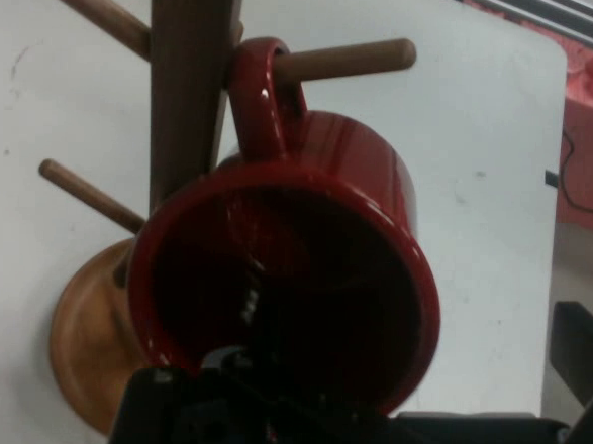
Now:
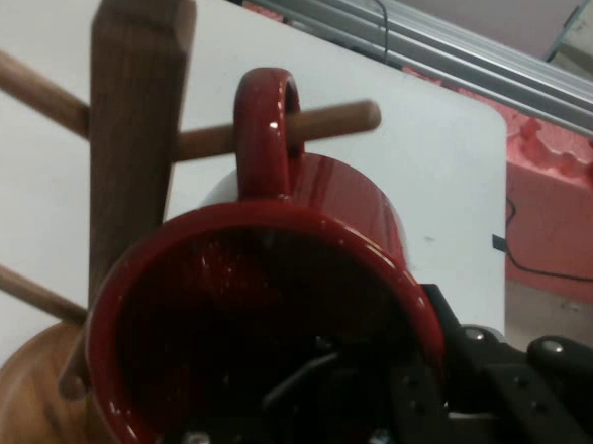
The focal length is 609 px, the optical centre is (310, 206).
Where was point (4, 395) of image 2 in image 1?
[78, 299]
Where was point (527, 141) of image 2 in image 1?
[592, 78]
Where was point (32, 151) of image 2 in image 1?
[99, 79]
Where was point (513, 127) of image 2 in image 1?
[578, 62]
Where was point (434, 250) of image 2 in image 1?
[483, 186]
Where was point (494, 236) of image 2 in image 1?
[547, 172]
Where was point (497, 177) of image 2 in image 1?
[554, 113]
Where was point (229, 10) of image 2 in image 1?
out of view
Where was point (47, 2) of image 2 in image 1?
out of view
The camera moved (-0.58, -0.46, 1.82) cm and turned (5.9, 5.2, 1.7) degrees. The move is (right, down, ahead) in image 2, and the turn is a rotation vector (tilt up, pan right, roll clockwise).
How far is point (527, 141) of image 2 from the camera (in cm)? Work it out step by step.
Same point in image 1: (592, 78)
Lens distortion: small
Corrected for the turn = (592, 78) rotated by (-5.9, -5.2, -1.7) degrees = (521, 139)
Disparity in x = 521 - 527 = -6 px, too small to triangulate
Estimated depth ≈ 116.5 cm
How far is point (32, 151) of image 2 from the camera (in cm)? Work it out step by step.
Same point in image 1: (99, 79)
Lens distortion: small
Corrected for the turn = (99, 79) rotated by (-5.9, -5.2, -1.7) degrees = (36, 147)
Disparity in x = 36 - 32 = 4 px, too small to triangulate
Estimated depth ≈ 51.3 cm
